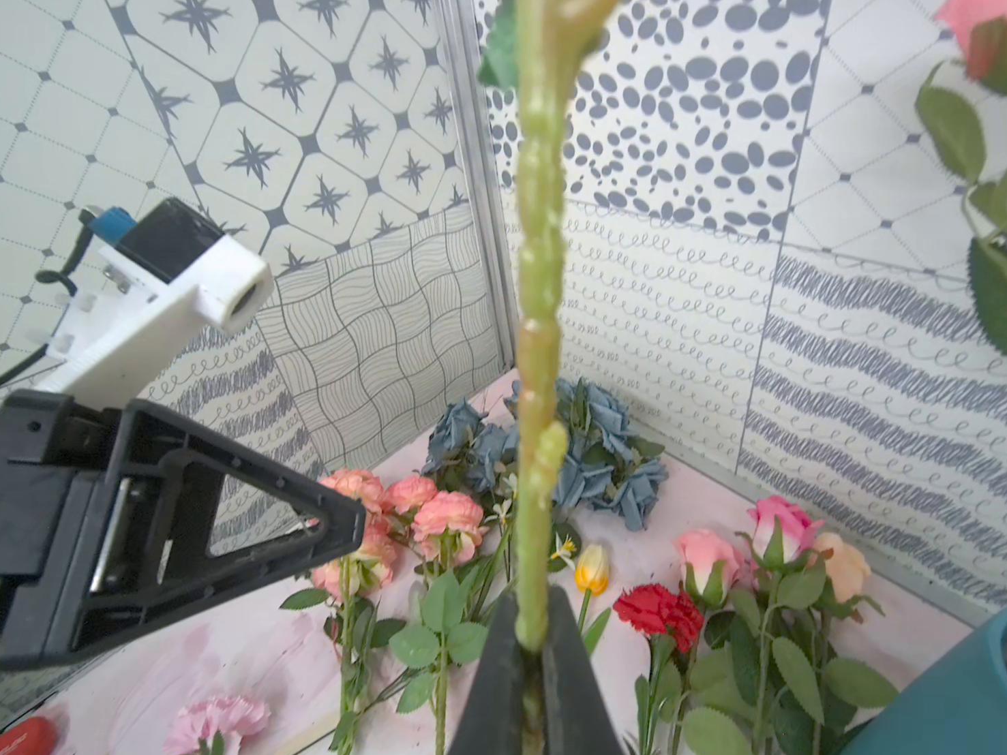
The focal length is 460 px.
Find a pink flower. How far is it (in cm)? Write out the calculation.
Location: (451, 516)
Edges: (413, 520), (482, 534)
Apparent size = sqrt((482 - 413)^2 + (534 - 520)^2) = 70 px
True size ≈ 7.0 cm
Depth = focal length * true size / apparent size = 460 * 7.0 / 70 = 46.0 cm
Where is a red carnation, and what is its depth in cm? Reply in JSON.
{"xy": [660, 612], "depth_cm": 37.1}
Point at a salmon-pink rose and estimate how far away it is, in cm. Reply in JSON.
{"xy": [705, 550], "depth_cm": 41.0}
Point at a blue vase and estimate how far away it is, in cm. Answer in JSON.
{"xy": [960, 723], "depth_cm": 19.7}
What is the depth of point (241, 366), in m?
0.507
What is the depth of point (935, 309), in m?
0.342
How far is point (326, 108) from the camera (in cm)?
48.7
